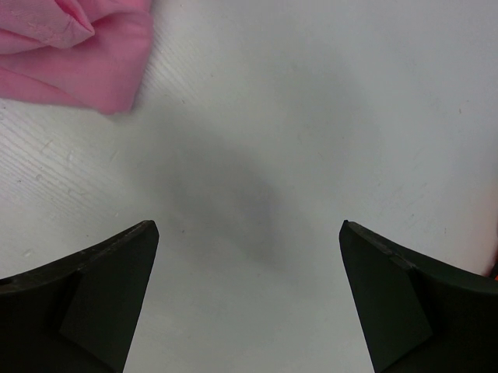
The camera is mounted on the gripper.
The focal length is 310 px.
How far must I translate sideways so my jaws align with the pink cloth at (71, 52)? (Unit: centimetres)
9.1 centimeters left.
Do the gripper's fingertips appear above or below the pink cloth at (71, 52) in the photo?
Below.
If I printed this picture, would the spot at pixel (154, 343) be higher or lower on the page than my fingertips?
Lower.
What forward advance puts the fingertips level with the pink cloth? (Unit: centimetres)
7.2 centimeters.
